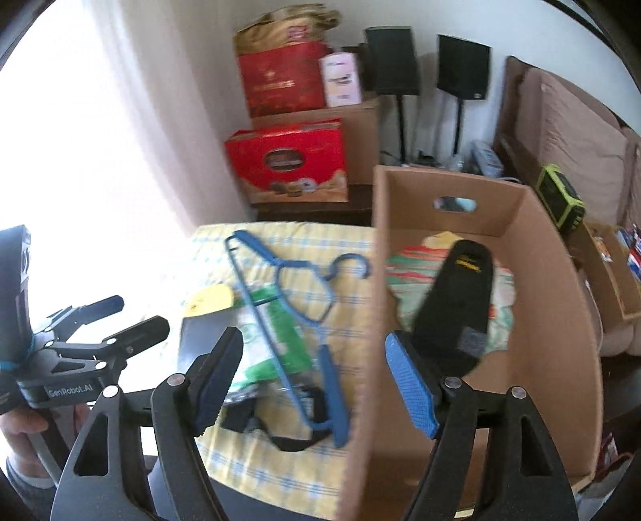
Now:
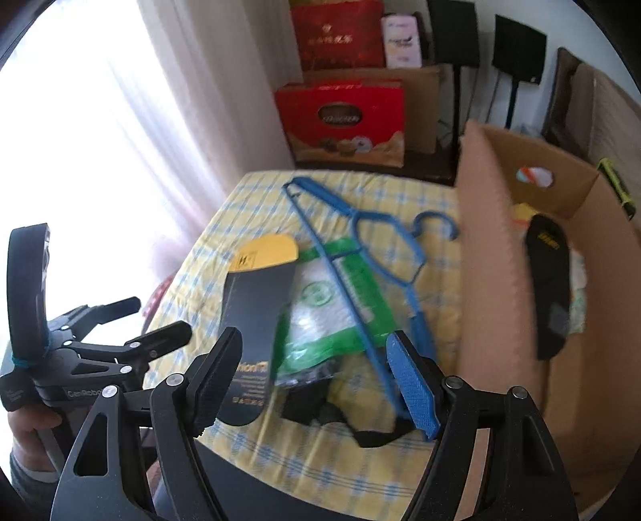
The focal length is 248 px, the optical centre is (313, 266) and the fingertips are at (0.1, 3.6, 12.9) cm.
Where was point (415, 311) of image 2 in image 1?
[322, 344]
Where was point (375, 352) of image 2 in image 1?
[287, 377]
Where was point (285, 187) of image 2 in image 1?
[227, 241]
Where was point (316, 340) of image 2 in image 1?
[245, 369]
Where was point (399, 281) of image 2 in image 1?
[309, 320]
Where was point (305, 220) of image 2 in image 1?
[238, 273]
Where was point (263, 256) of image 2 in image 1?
[208, 304]
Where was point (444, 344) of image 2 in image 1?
[351, 370]
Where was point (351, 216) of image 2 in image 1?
[276, 266]
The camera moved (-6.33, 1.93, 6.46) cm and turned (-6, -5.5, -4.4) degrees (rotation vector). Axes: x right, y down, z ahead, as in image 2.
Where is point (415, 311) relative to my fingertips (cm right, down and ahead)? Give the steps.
Same point in image 1: (322, 344)
Lens distortion: too large to triangulate
Depth ≈ 21.1 cm
Right of the camera ≈ 9.3 cm
Down from the camera ≈ 4.1 cm
From the fingertips = (right, down, depth) - fingertips = (9.3, 4.1, 21.1) - (0.1, 3.6, 12.9) = (9.2, 0.5, 8.2) cm
If I closed now, would that point be between the fingertips? no
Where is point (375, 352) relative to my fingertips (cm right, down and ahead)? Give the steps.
Same point in image 1: (287, 377)
Lens distortion: too large to triangulate
Depth ≈ 19.0 cm
Right of the camera ≈ 5.0 cm
Down from the camera ≈ 7.0 cm
From the fingertips = (right, down, depth) - fingertips = (5.0, 7.0, 19.0) - (0.1, 3.6, 12.9) = (4.9, 3.4, 6.1) cm
If I closed now, would that point be between the fingertips? no
